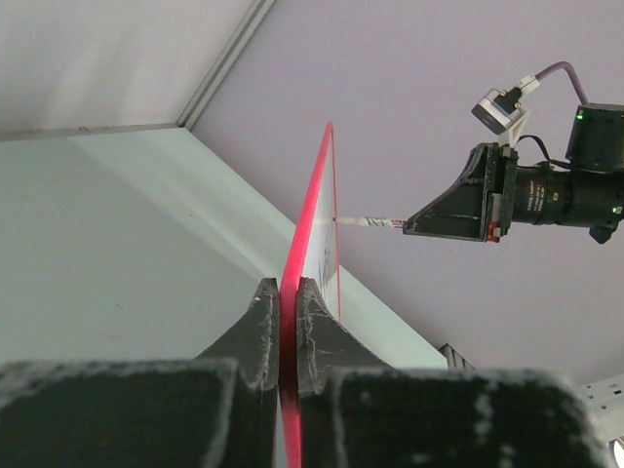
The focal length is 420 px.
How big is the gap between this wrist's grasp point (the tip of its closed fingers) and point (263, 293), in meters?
0.027

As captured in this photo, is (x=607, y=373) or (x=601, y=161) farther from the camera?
(x=607, y=373)

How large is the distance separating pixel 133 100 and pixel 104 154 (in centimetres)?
14.1

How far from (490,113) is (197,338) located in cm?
38.3

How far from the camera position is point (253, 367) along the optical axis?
0.239ft

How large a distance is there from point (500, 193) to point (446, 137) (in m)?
0.381

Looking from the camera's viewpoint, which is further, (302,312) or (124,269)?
(124,269)

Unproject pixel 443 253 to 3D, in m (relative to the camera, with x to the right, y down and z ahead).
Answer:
(0.257, 0.037, 0.833)

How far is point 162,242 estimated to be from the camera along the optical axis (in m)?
0.517

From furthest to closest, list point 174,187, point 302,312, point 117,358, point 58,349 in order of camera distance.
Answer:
point 174,187 > point 117,358 > point 58,349 > point 302,312

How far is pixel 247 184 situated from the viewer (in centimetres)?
84.4

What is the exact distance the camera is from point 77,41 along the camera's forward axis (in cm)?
48.7

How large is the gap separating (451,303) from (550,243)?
0.212 m

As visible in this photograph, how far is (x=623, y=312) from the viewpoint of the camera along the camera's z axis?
78.5 cm

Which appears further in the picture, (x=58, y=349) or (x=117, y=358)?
(x=117, y=358)

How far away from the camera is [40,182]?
1.476ft

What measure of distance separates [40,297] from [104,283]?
0.214 ft

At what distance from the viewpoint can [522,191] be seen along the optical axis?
424 mm

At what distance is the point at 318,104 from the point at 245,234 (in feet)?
1.018

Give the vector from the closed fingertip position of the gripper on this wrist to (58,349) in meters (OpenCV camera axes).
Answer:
(-0.195, 0.073, 0.176)

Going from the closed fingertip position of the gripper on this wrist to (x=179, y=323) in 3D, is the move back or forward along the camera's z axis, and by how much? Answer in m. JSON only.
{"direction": "forward", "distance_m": 0.286}

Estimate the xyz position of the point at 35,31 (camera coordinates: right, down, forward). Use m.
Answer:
(-0.294, -0.215, 0.431)

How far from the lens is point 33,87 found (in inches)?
18.78

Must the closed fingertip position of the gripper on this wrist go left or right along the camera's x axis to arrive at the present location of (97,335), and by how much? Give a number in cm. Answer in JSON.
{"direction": "left", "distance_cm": 18.0}

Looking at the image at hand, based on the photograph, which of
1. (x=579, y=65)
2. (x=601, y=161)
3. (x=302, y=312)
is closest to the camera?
(x=302, y=312)

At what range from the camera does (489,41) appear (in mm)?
726

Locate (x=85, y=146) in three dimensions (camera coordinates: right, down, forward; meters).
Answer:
(-0.310, -0.119, 0.559)
